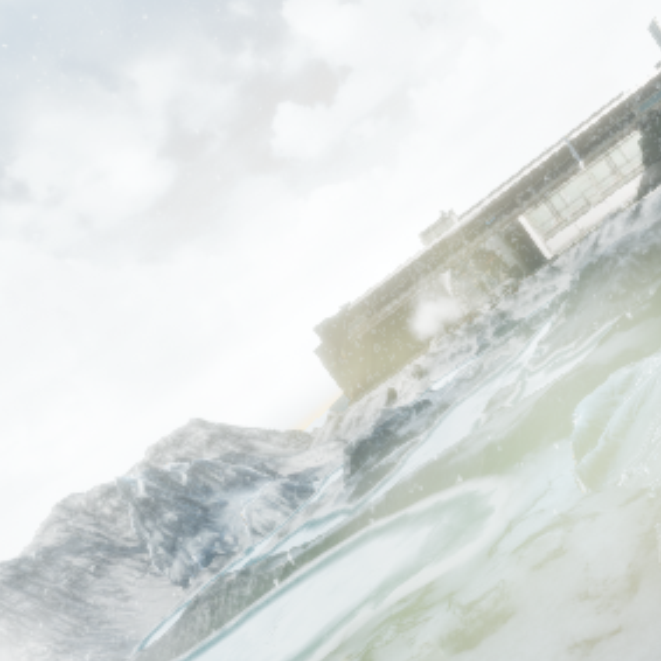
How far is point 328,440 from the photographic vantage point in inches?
1478

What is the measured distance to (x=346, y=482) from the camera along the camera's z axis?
86.0 feet

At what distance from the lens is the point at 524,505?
12.3 meters

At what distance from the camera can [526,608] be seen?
8.48 meters

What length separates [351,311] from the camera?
4531cm

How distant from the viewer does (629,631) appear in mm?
6826

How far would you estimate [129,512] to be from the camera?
113 feet

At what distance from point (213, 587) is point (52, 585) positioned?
11618 millimetres

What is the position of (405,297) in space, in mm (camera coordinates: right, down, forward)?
(4440, -1683, 41649)

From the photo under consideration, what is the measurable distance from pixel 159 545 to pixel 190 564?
7.19ft

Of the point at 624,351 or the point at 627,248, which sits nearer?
the point at 624,351

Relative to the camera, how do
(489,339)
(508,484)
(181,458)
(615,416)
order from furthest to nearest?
1. (181,458)
2. (489,339)
3. (508,484)
4. (615,416)

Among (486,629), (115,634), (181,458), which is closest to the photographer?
(486,629)

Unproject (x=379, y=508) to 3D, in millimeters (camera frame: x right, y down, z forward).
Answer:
(1369, 4618, 18974)

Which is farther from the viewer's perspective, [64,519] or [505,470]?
[64,519]

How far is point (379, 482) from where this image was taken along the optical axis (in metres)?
22.9

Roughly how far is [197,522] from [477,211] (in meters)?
22.5

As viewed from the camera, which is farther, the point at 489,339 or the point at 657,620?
the point at 489,339

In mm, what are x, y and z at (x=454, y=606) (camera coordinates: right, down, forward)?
(1725, 3777, 9820)

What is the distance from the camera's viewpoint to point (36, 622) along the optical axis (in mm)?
28286

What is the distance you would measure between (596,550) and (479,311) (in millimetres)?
30752

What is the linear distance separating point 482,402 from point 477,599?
50.5 feet

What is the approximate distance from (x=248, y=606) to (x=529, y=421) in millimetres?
9562
